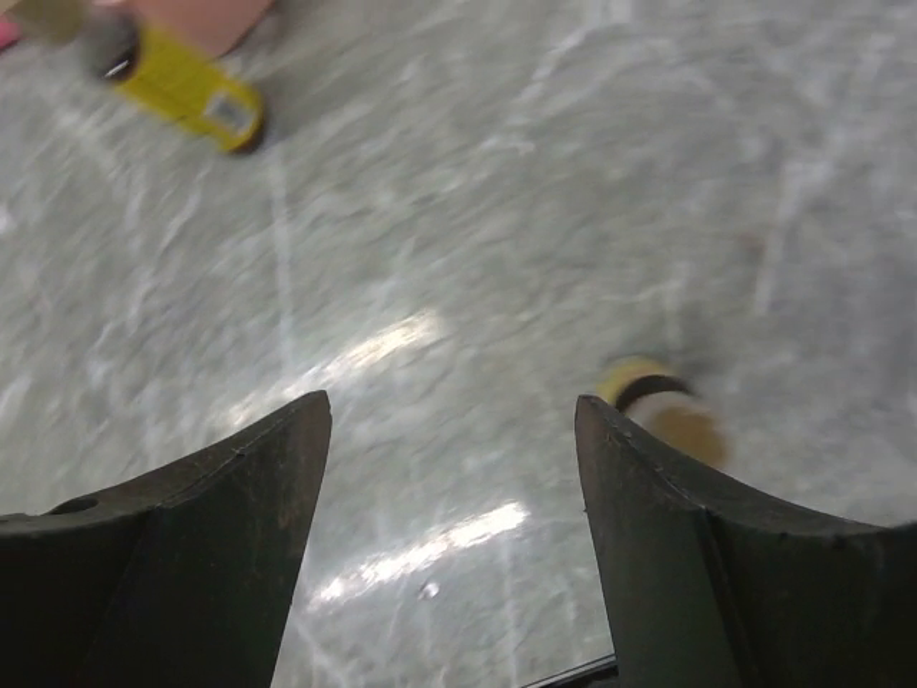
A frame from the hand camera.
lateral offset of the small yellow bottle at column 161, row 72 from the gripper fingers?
left: 14.3 cm
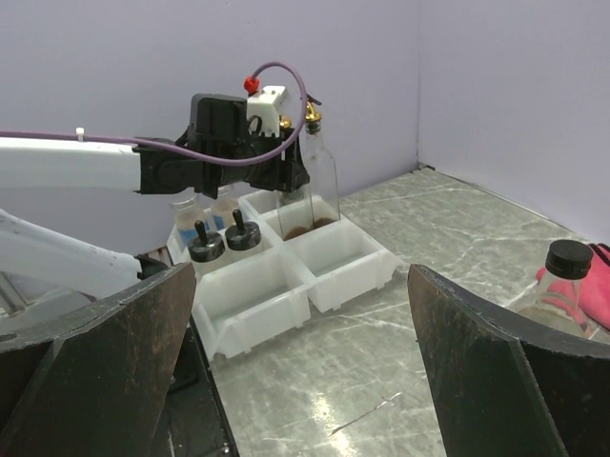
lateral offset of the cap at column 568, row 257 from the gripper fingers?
right: 21.4 cm
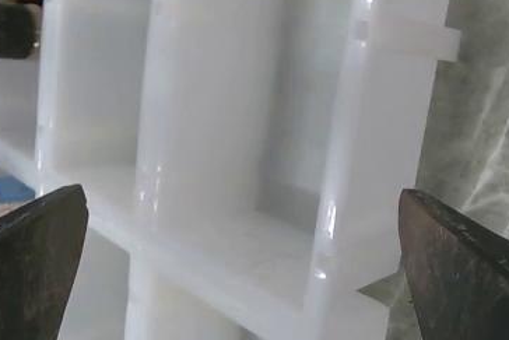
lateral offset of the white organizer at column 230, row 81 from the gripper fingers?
left: 1.2 cm
